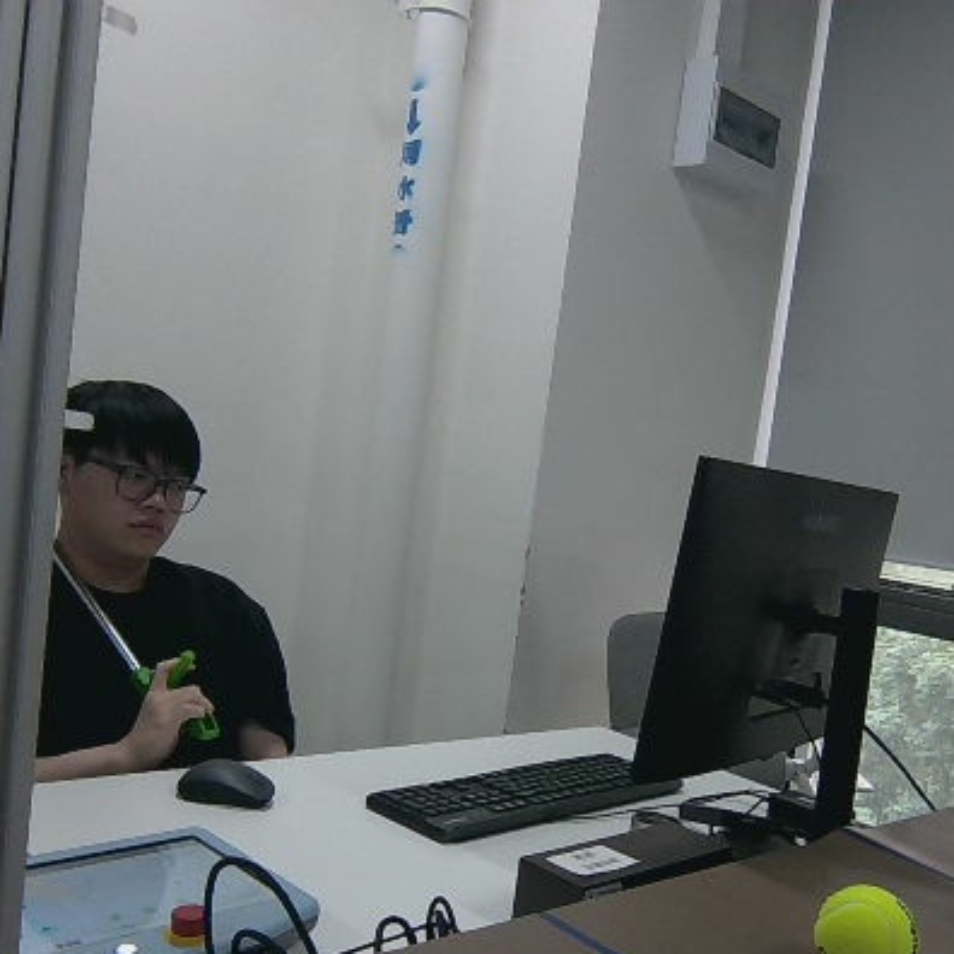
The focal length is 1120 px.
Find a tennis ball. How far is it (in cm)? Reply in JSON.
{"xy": [866, 928], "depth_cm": 73.5}
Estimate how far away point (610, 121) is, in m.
2.473
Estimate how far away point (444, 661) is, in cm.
263.1
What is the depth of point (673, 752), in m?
1.093
